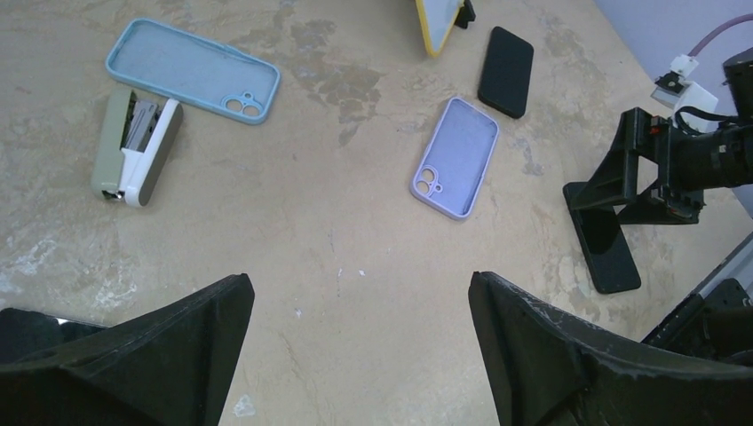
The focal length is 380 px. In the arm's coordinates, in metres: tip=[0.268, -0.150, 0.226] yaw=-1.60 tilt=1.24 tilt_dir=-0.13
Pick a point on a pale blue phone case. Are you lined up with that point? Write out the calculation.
Pale blue phone case: pixel (191, 71)
Where the gripper would land if lowered vertically: (301, 333)
Error right in the picture ≈ -0.133 m
Error up in the picture ≈ 0.248 m
Picture right, in the arm's axes = (cos(yaw), sin(yaw)) = (cos(-1.60), sin(-1.60)) = (-0.029, -1.000)
Picture up, in the arm's axes = (-sin(yaw), cos(yaw)) = (1.000, -0.029)
Move = error right * picture right + error up * picture up = -0.133 * (-0.029, -1.000) + 0.248 * (1.000, -0.029) = (0.252, 0.126) m
Goal = tip + move = (0.268, -0.150) + (0.252, 0.126) = (0.520, -0.024) m
Distance to move = sqrt(0.252^2 + 0.126^2) = 0.282 m
Lined up (within 0.02 m)? 0.282 >= 0.02, so no
